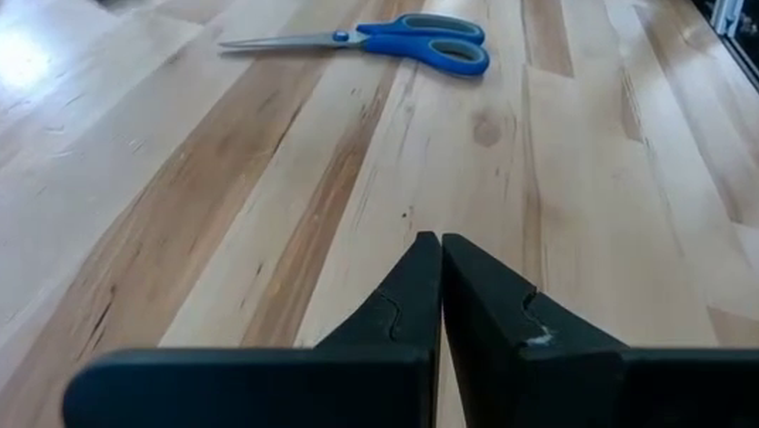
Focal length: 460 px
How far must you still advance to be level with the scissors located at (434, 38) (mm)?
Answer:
about 251 millimetres
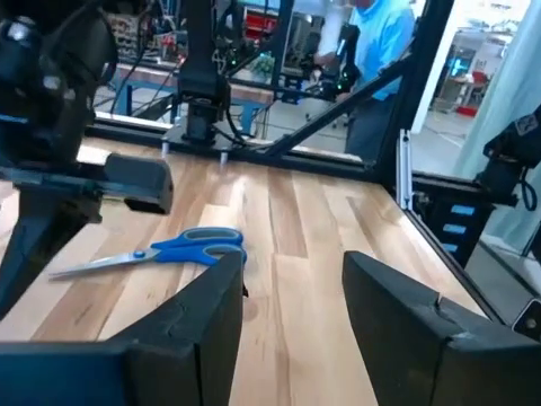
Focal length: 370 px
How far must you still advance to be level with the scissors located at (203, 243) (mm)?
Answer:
about 254 millimetres
